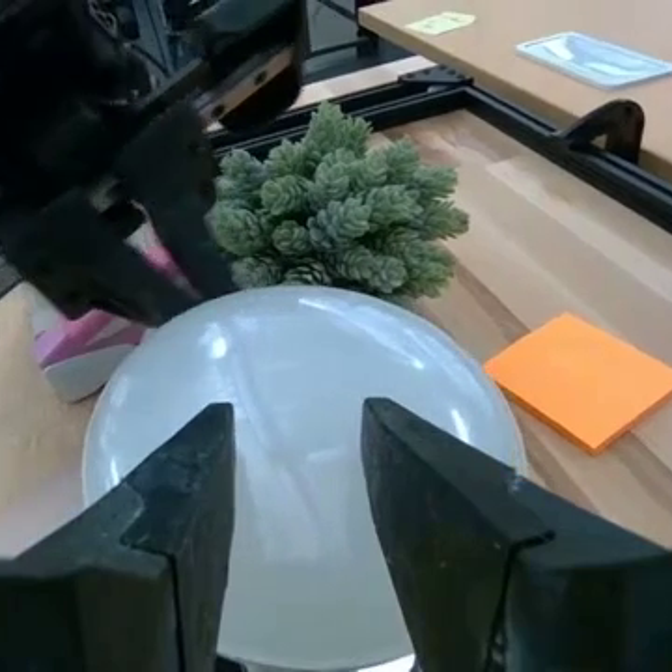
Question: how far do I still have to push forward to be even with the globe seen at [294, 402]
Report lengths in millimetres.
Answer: 30

